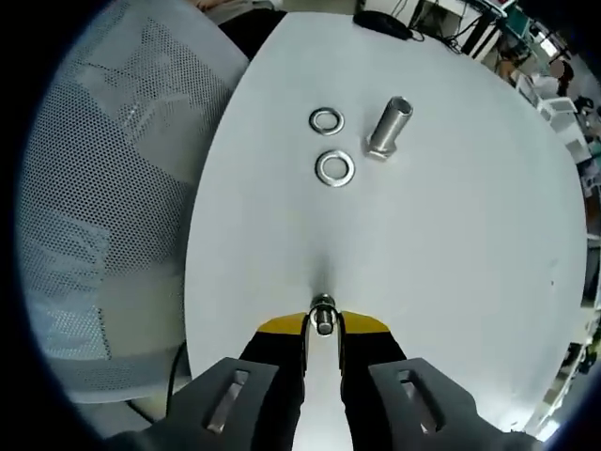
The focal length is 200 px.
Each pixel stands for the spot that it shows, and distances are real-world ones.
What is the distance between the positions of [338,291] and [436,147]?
18.6cm

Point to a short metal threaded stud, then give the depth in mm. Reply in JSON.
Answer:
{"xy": [389, 129], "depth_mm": 135}

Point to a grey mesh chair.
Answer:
(103, 196)

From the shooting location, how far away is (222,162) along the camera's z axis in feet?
0.59

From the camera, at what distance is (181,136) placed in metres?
0.18

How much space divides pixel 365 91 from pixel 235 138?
15.8 centimetres

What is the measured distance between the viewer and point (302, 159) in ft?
0.59

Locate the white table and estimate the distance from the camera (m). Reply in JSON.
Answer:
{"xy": [452, 264], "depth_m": 0.164}

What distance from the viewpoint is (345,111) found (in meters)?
0.19

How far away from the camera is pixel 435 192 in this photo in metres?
0.17

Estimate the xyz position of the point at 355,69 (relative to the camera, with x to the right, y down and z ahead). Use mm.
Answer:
(53, -201, 196)

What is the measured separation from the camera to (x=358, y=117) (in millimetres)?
185

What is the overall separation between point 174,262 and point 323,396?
0.22 meters

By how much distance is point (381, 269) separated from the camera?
16.5cm

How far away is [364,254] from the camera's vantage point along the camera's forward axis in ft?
0.55

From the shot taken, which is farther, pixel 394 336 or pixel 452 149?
pixel 452 149

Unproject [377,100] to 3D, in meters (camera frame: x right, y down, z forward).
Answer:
(0.072, -0.144, 0.188)

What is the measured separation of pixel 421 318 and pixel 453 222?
4.01 inches

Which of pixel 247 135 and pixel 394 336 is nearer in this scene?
pixel 394 336

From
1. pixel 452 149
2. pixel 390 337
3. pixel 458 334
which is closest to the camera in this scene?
pixel 390 337
